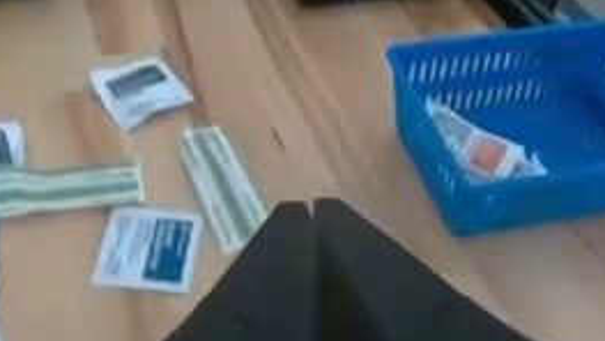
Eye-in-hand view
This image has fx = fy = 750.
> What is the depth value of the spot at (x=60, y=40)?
49.8 centimetres.
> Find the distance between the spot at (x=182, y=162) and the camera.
43.5 centimetres.
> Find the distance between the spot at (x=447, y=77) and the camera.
45.9 centimetres.
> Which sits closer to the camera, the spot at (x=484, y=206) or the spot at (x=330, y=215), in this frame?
The spot at (x=330, y=215).
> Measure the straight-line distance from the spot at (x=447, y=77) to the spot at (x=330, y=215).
37.4 centimetres.
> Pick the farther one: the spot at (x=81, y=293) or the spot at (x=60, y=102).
The spot at (x=60, y=102).
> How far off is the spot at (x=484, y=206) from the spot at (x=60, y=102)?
26.1 centimetres.
